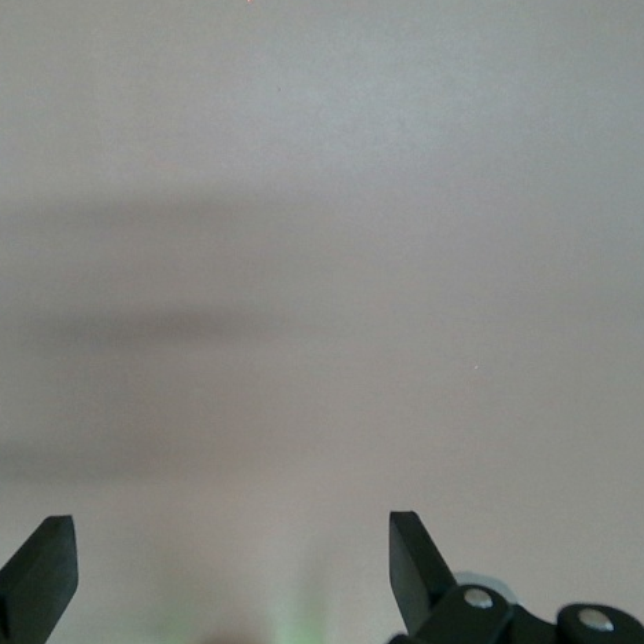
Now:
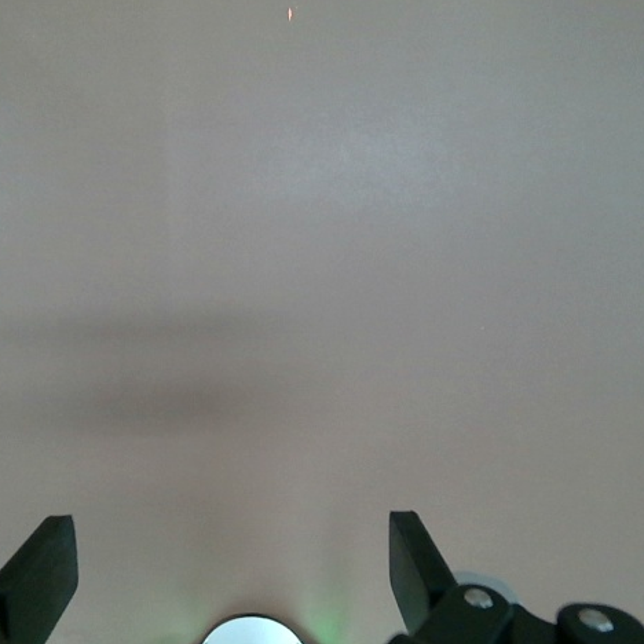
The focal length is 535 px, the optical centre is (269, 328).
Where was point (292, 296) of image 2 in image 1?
[258, 335]
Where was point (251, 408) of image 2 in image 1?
[215, 454]
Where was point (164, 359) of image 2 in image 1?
[115, 405]
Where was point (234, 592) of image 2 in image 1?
[205, 631]
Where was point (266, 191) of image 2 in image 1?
[223, 217]
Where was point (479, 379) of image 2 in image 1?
[469, 420]
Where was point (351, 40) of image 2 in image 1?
[325, 27]
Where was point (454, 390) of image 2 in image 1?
[441, 432]
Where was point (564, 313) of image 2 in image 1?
[569, 349]
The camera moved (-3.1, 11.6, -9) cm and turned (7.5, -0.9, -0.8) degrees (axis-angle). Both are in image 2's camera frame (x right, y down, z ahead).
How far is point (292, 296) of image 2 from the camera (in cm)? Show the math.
In image 1: (258, 335)
Lens distortion: small
Without the rotation = (258, 335) rotated by (-7.5, 0.9, 0.8) degrees = (266, 405)
Shift in y = 405 − 296 = 109 px
Pixels from centre = 405 − 328 = 77 px
Depth = (focal length × move down − pixels from centre × move ahead) ÷ shift = (535 × 11.6 − 77 × (-9)) ÷ 109 = (6206 − (-693)) ÷ 109 = 6899 ÷ 109 = 63.3 cm
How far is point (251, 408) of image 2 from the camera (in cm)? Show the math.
In image 1: (215, 454)
Lens distortion: small
Without the rotation = (215, 454) rotated by (-7.5, 0.9, 0.8) degrees = (219, 530)
Shift in y = 530 − 408 = 122 px
Pixels from centre = 530 − 328 = 202 px
Depth = (focal length × move down − pixels from centre × move ahead) ÷ shift = (535 × 11.6 − 202 × (-9)) ÷ 122 = (6206 − (-1818)) ÷ 122 = 8024 ÷ 122 = 65.8 cm
